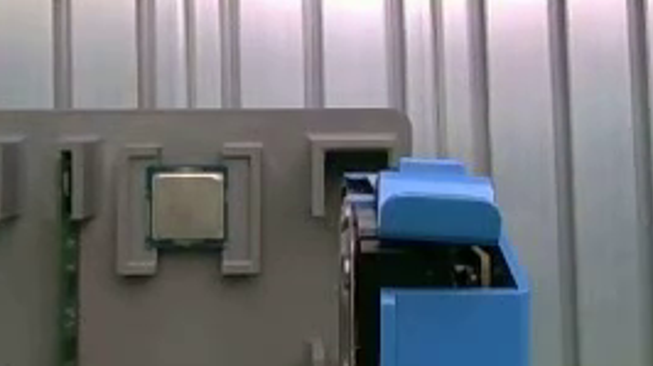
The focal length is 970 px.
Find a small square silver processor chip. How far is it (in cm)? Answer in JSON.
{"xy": [182, 192], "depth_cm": 43.6}
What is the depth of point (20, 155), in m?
0.442
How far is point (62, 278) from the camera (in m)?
0.436
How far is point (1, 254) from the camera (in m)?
0.441
